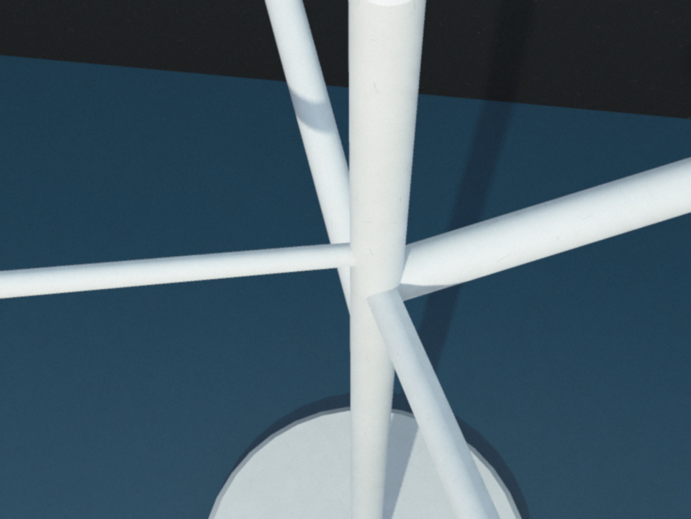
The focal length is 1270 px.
The distance from the camera to the point at [474, 512] is nine inches.
The point at [657, 269] is at a depth of twenty-five inches.
Of the point at [419, 181] and the point at [408, 322], the shallower in depth is the point at [408, 322].
Between the point at [552, 82] and the point at [339, 195], the one closer to the camera is the point at [339, 195].
The camera's distance to the point at [357, 396] comes out to fourteen inches.
The real-world distance between the point at [357, 396] and the point at [657, 269] is approximately thirteen inches.
The 3D distance between the point at [339, 195] and the point at [419, 181] comes to fourteen inches.
